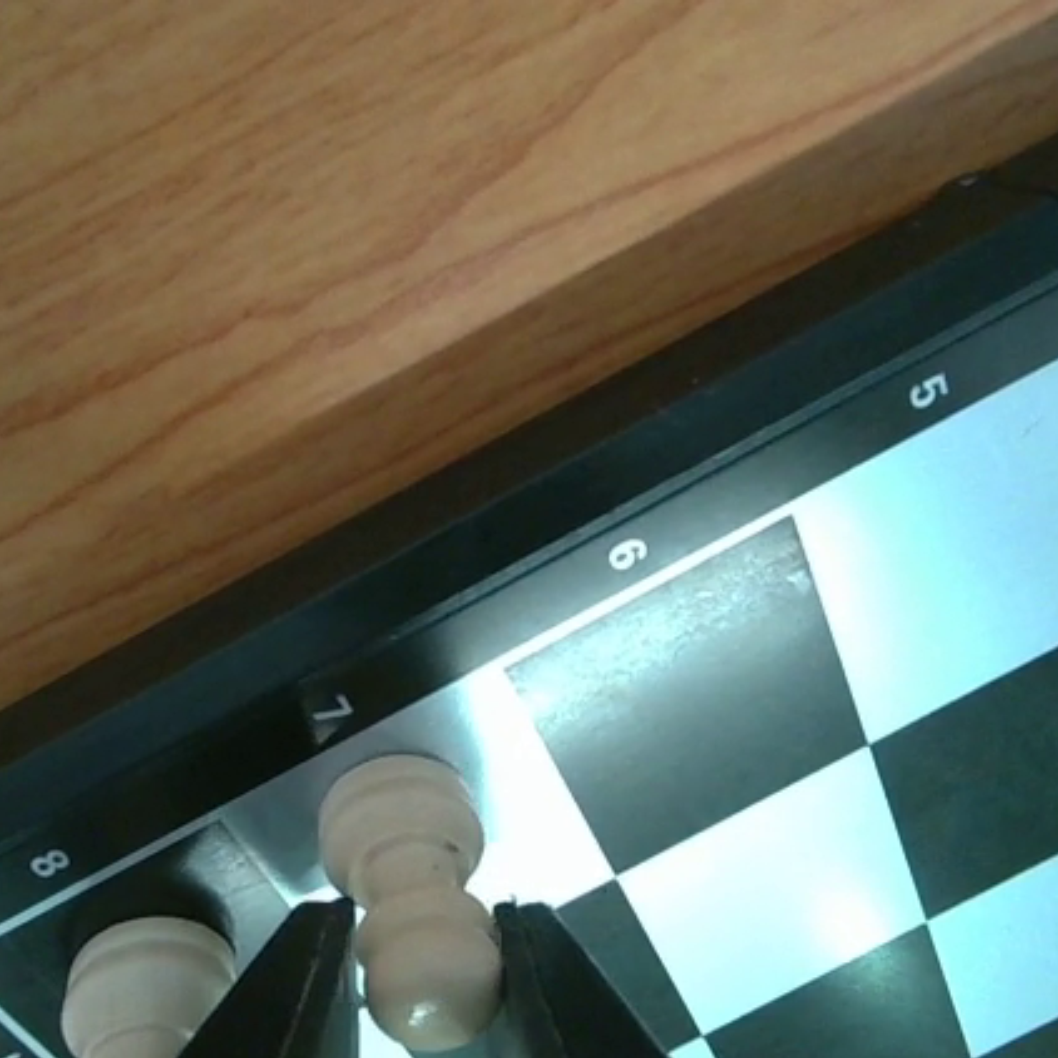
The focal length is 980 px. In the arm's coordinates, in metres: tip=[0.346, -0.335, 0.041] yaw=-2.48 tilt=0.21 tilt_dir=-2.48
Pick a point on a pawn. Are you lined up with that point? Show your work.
Pawn: at (397, 826)
Going straight down, the gripper lands at: (405, 885)
Gap right in the picture: about -0.003 m
Gap up in the picture: about 0.015 m
Picture right, in the arm's axes = (cos(yaw), sin(yaw)) = (cos(-2.48), sin(-2.48)) = (-0.789, -0.614)
Picture up, in the arm's axes = (-sin(yaw), cos(yaw)) = (0.614, -0.789)
Move = gap right * picture right + gap up * picture up = -0.003 * (-0.789, -0.614) + 0.015 * (0.614, -0.789) = (0.012, -0.010) m
New position = tip + move = (0.346, -0.335) + (0.012, -0.010) = (0.358, -0.345) m
Distance to move = sqrt(0.012^2 + (-0.010)^2) = 0.016 m
Lined up (within 0.02 m)? 0.016 < 0.02, so yes
